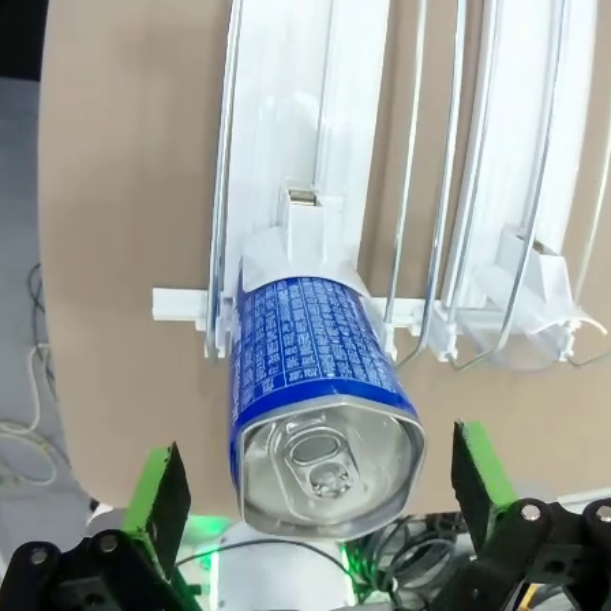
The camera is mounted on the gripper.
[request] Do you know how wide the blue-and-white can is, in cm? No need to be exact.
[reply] 5
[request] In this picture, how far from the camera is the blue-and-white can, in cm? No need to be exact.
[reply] 11
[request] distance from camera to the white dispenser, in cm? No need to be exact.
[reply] 21
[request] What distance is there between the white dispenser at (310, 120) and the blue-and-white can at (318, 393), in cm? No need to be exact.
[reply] 14
